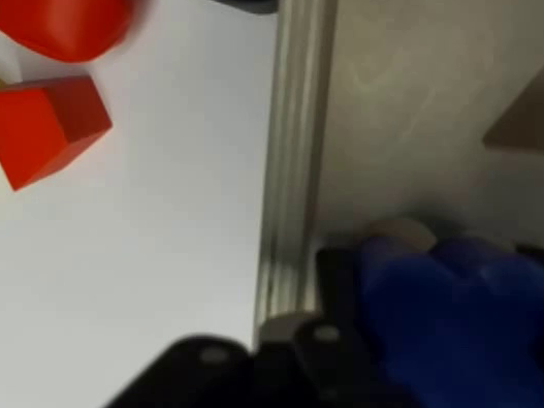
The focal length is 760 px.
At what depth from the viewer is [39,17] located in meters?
0.27

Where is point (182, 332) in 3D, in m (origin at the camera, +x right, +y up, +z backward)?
(-0.040, -0.058, -0.343)

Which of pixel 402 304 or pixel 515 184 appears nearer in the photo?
pixel 402 304

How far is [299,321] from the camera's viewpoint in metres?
0.13

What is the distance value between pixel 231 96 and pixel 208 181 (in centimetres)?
3.8

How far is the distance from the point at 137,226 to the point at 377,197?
0.553 ft

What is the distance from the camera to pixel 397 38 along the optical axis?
0.574ft

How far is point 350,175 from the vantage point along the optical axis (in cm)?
18.6

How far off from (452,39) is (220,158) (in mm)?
155

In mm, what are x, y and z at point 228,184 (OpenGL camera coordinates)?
(-18, 8, -317)

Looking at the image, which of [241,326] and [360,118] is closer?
[360,118]

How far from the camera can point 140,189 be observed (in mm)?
327

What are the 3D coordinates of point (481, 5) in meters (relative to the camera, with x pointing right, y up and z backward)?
(0.047, 0.045, -0.170)

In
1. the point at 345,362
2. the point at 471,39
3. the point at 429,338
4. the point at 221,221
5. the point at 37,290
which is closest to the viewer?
the point at 345,362

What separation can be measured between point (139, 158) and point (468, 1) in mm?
184

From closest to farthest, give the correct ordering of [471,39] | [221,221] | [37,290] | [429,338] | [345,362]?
[345,362], [429,338], [471,39], [221,221], [37,290]

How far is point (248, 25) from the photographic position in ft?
0.97

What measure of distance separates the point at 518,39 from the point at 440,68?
0.02m

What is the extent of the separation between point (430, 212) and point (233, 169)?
14.0 cm

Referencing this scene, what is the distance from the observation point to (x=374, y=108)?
0.18m

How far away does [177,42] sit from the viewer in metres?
0.30

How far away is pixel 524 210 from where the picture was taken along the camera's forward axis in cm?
18.3

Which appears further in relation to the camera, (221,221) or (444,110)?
(221,221)
